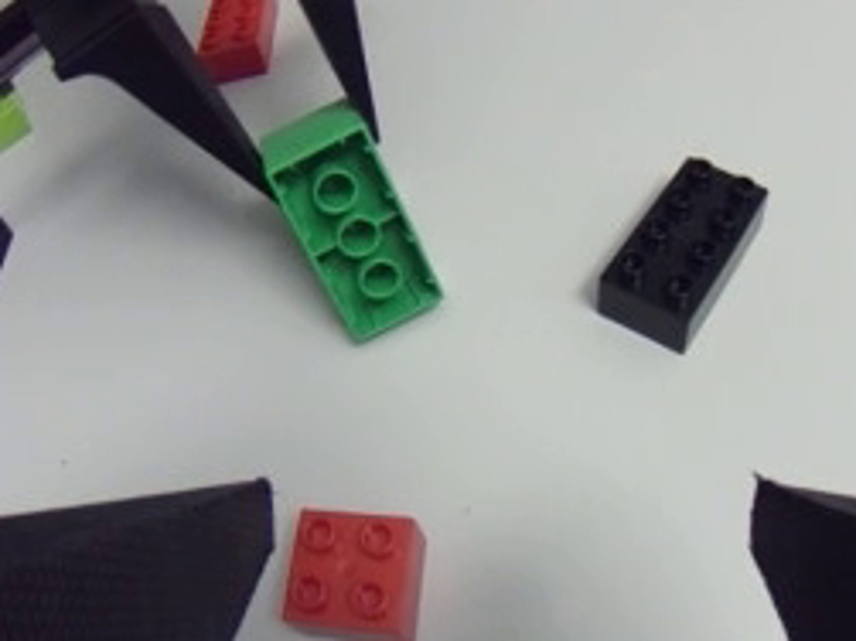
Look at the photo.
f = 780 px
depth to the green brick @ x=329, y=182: 220 mm
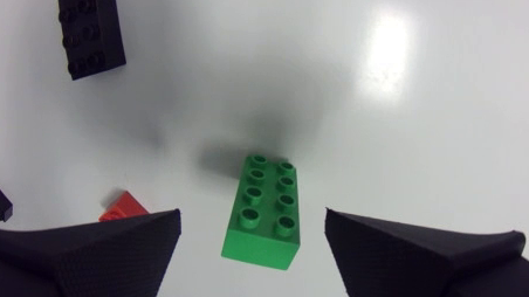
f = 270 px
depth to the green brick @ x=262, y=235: 105 mm
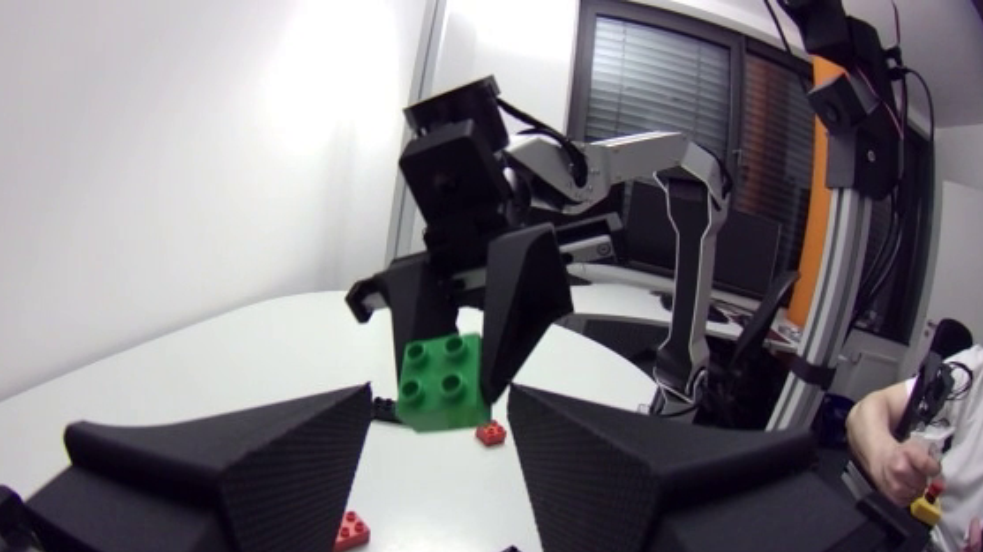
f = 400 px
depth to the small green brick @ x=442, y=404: 137 mm
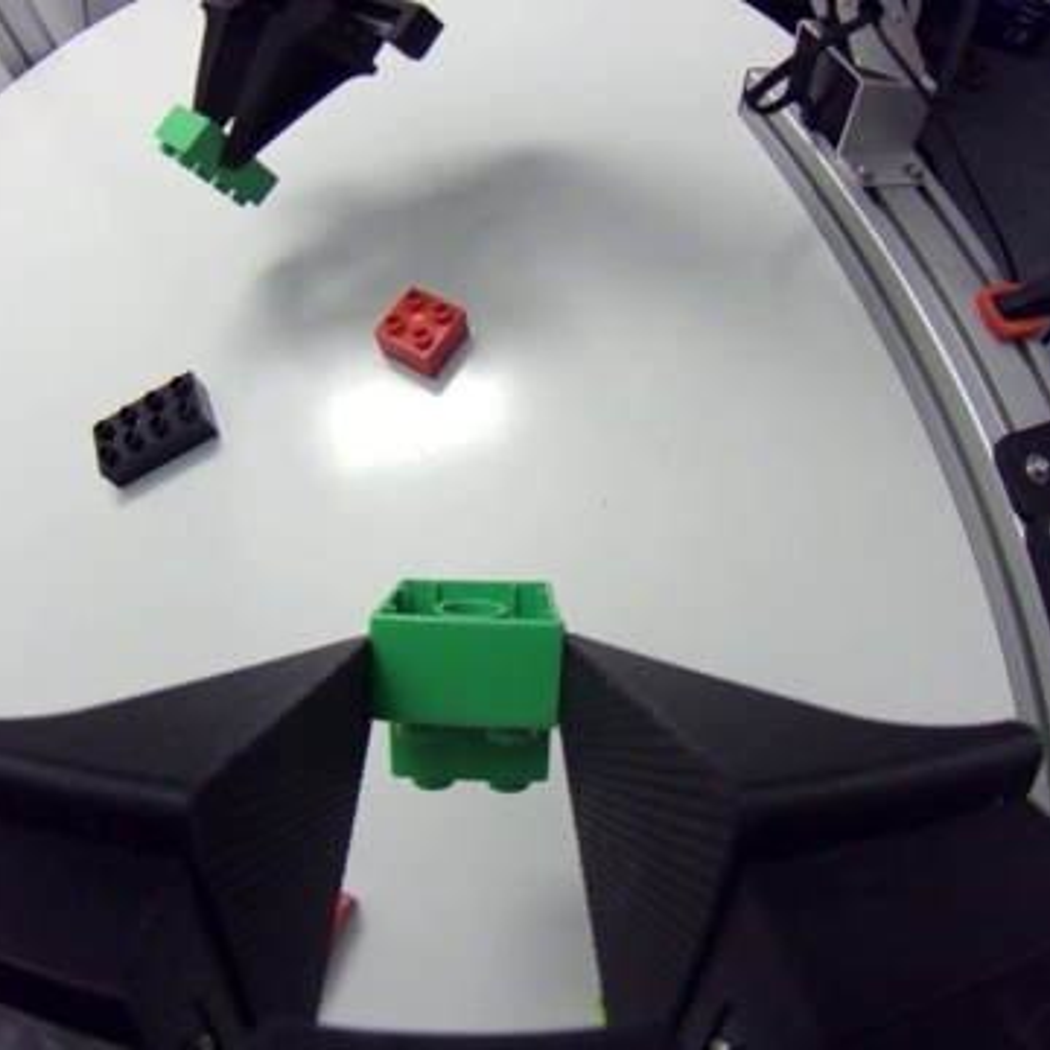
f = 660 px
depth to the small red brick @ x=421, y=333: 299 mm
